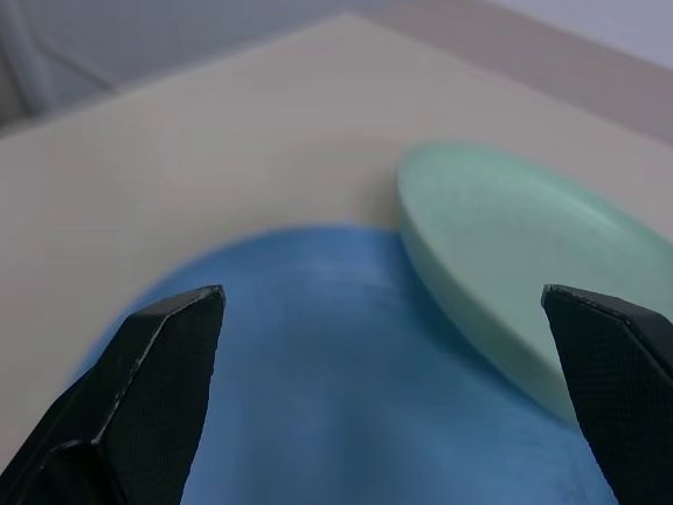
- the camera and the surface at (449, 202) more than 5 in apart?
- yes
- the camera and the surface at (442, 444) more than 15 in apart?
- no
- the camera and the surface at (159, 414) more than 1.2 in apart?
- yes
